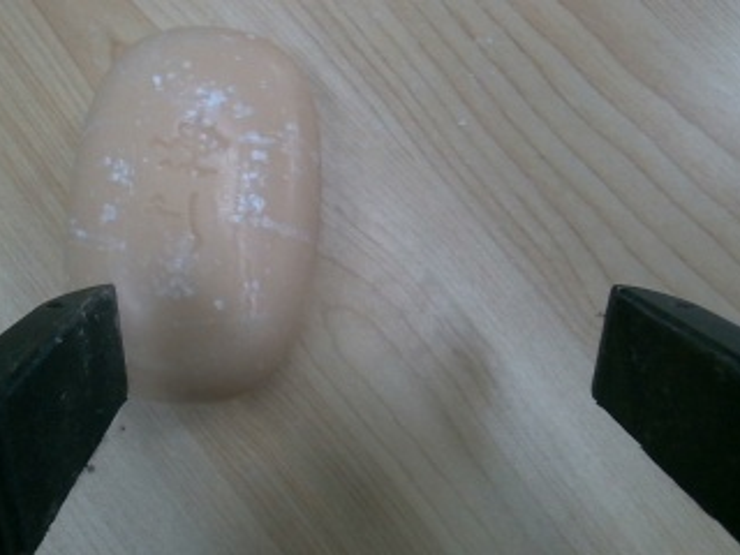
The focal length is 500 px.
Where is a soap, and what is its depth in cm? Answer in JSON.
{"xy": [195, 218], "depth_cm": 10.7}
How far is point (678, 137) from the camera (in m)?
0.141
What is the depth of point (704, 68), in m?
0.145
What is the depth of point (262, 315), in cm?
10.8
